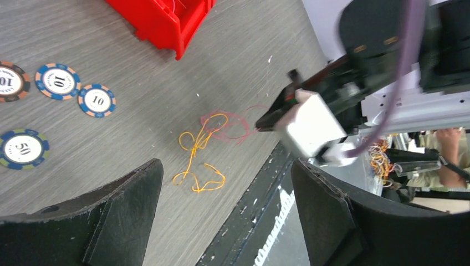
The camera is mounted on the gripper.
Lining my fingers up with the black strip seen at <240, 238> takes a sideways move of 14 mm to the right.
Ignoring sideways offset, the black strip seen at <240, 238> is ahead of the fingertips along the tool axis by 47 mm.
The approach-axis offset between the TCP and the red plastic bin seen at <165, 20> is 205 mm.
Compared with the fingertips, the red plastic bin sits off to the side by 79 mm to the left.
